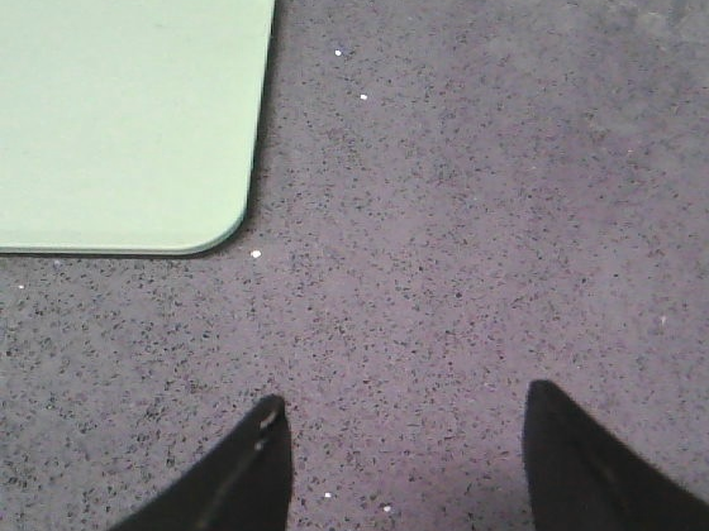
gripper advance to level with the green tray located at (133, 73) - 35 cm
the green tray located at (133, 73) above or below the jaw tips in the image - above
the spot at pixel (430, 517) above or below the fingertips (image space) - below
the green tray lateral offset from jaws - left: 19 cm
